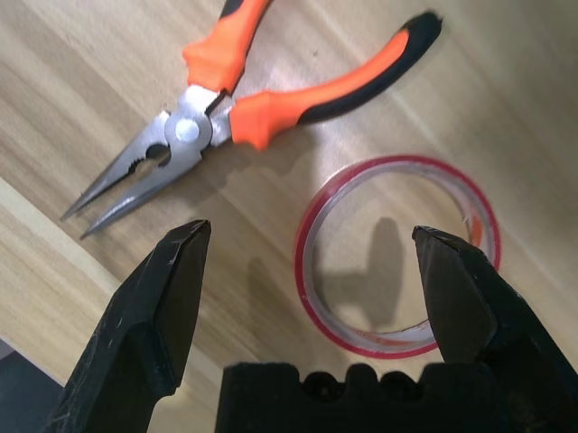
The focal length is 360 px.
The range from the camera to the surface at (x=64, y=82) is 14.3 centimeters.
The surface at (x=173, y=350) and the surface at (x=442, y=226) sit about 12.4 centimeters from each other.
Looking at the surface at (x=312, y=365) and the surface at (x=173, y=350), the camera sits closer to the surface at (x=173, y=350).
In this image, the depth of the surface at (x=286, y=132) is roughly 15.0 centimeters.
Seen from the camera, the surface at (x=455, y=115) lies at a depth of 15.3 centimeters.
